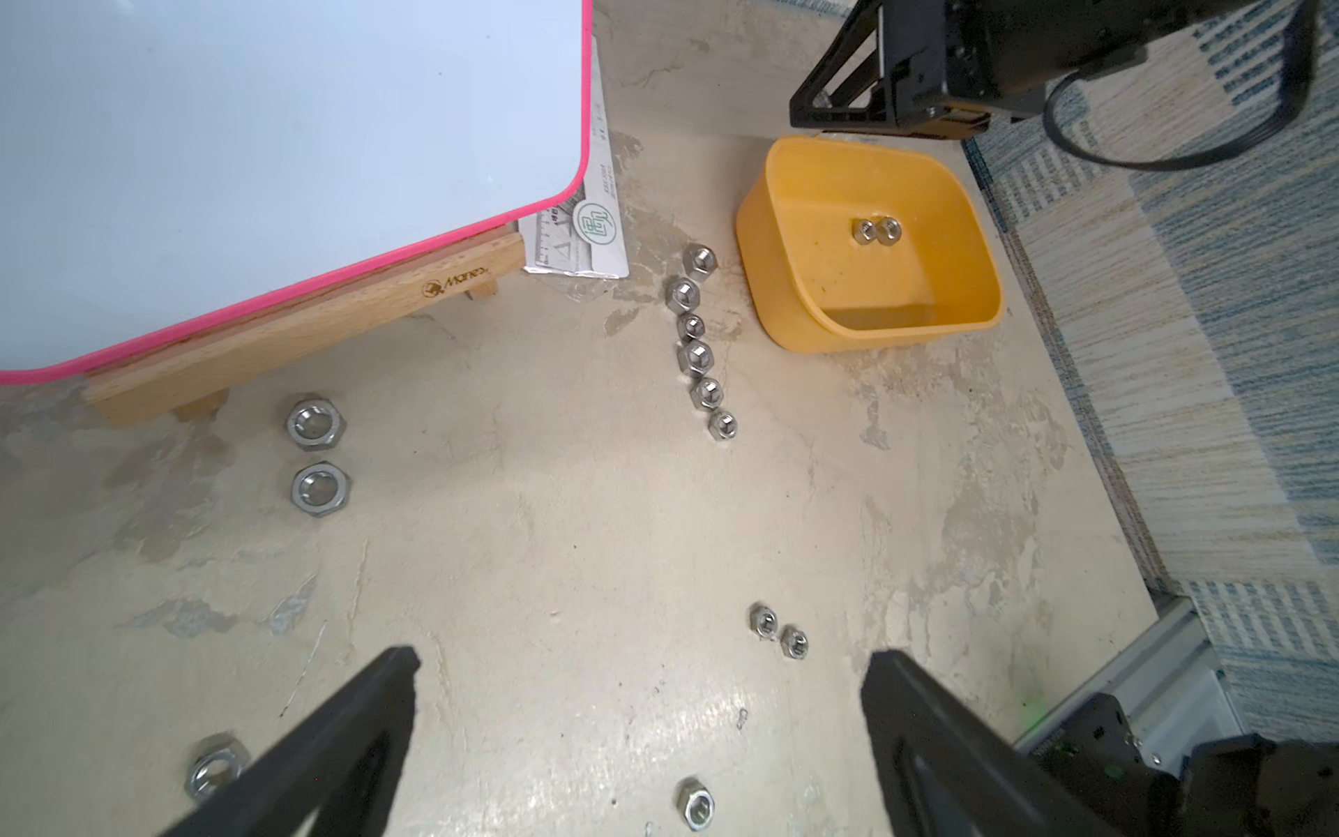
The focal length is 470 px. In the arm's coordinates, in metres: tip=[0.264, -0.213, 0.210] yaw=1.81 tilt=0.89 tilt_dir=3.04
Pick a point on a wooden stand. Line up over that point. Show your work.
Wooden stand: pixel (178, 379)
Going straight down, the gripper lands at: (521, 620)
Offset right in the picture ≈ -0.151 m
Offset up in the picture ≈ 0.089 m
Picture right, in the arm's axes = (cos(yaw), sin(yaw)) = (cos(1.81), sin(1.81)) = (-0.237, 0.972)
Picture up, in the arm's axes = (-sin(yaw), cos(yaw)) = (-0.972, -0.237)
Move = offset right × picture right + offset up × picture up = -0.151 × (-0.237, 0.972) + 0.089 × (-0.972, -0.237) = (-0.051, -0.168) m
New position = tip + move = (0.264, -0.213) + (-0.051, -0.168) = (0.213, -0.381) m
Length of the move = √((-0.051)² + (-0.168)²) = 0.176 m
Lined up before the move (within 0.02 m)? 0.176 ≥ 0.02, so no
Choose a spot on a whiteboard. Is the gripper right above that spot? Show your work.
Whiteboard: pixel (244, 149)
Going straight down, the gripper lands at: (521, 620)
Offset right in the picture ≈ -0.130 m
Offset up in the picture ≈ 0.158 m
Picture right, in the arm's axes = (cos(yaw), sin(yaw)) = (cos(1.81), sin(1.81)) = (-0.237, 0.972)
Picture up, in the arm's axes = (-sin(yaw), cos(yaw)) = (-0.972, -0.237)
Move = offset right × picture right + offset up × picture up = -0.130 × (-0.237, 0.972) + 0.158 × (-0.972, -0.237) = (-0.123, -0.164) m
New position = tip + move = (0.264, -0.213) + (-0.123, -0.164) = (0.141, -0.377) m
Length of the move = √((-0.123)² + (-0.164)²) = 0.205 m
Lined up (within 0.02 m)? 0.205 ≥ 0.02, so no
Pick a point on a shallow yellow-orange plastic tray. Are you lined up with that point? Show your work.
Shallow yellow-orange plastic tray: pixel (844, 294)
Going straight down, the gripper lands at: (521, 620)
Offset right in the picture ≈ 0.261 m
Offset up in the picture ≈ 0.251 m
Picture right, in the arm's axes = (cos(yaw), sin(yaw)) = (cos(1.81), sin(1.81)) = (-0.237, 0.972)
Picture up, in the arm's axes = (-sin(yaw), cos(yaw)) = (-0.972, -0.237)
Move = offset right × picture right + offset up × picture up = 0.261 × (-0.237, 0.972) + 0.251 × (-0.972, -0.237) = (-0.306, 0.194) m
New position = tip + move = (0.264, -0.213) + (-0.306, 0.194) = (-0.042, -0.019) m
Length of the move = √((-0.306)² + 0.194²) = 0.362 m
Lined up (within 0.02 m)? 0.362 ≥ 0.02, so no
